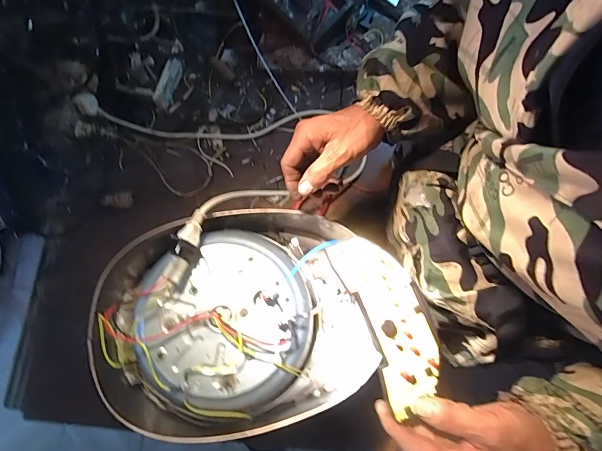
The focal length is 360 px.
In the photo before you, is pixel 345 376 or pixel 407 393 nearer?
pixel 407 393

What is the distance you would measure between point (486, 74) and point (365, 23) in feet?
1.53

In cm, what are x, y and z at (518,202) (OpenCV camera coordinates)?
(16.1, -1.7, 26.6)

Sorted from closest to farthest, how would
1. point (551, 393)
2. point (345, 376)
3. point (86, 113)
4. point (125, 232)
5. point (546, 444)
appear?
point (546, 444), point (551, 393), point (345, 376), point (86, 113), point (125, 232)

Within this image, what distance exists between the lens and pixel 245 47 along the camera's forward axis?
2.216ft

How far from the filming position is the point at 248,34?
66.2cm

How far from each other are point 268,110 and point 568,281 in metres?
0.55

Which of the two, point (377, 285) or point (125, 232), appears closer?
point (377, 285)

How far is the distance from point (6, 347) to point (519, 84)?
1.76m

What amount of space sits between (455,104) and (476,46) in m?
0.11

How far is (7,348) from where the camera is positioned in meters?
1.35

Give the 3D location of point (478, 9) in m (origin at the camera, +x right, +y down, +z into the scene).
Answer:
(0.149, -0.182, 0.302)

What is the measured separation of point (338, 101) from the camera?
0.68m

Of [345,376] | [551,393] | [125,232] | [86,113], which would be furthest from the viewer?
[125,232]

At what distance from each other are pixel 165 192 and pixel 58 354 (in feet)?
1.02

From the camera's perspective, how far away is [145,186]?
2.087 feet

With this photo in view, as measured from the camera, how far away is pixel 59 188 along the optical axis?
64.8 cm

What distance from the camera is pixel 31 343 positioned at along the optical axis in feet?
1.91

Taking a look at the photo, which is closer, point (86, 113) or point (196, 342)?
point (196, 342)

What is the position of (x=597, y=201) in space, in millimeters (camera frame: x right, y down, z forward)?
(168, -13, 203)

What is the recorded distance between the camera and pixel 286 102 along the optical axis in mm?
678

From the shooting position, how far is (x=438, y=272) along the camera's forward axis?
41.1 centimetres

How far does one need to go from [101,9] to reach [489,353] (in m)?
0.79
